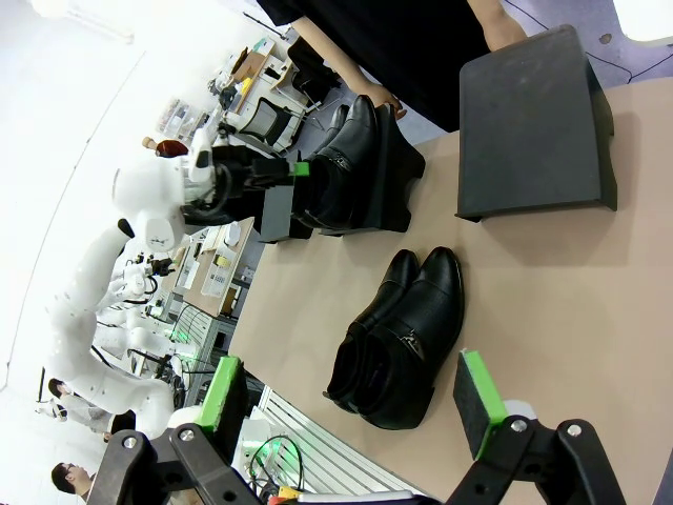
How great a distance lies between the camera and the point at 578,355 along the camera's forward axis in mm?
351

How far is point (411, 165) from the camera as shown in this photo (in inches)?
27.56

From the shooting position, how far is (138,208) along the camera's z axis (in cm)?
57.4

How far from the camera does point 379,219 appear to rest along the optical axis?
663mm

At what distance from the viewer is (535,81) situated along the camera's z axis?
1.335 ft

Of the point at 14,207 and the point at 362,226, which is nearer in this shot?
the point at 362,226

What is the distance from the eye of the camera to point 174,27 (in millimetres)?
4119

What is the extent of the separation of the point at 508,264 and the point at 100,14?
18.170 feet

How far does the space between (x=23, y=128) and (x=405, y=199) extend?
5.003 metres

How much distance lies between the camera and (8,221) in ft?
11.076

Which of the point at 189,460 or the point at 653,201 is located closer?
the point at 189,460

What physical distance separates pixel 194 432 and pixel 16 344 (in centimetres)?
528.8

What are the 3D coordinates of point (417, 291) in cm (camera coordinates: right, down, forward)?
(11.3, 4.5, 52.7)

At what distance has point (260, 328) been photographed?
105.5 cm

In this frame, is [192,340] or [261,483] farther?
[192,340]

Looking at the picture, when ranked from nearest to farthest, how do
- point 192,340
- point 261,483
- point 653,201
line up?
point 653,201
point 261,483
point 192,340

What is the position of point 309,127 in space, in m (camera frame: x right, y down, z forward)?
(-0.336, -1.595, 4.428)

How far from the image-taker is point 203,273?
93.73 inches

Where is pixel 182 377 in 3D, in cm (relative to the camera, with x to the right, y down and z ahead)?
(-89.1, 67.4, 200.4)

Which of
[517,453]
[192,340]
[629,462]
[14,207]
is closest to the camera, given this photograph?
[517,453]

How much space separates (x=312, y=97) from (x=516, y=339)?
423.5 cm

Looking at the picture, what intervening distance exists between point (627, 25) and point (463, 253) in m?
0.480

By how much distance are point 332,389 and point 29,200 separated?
4902 millimetres
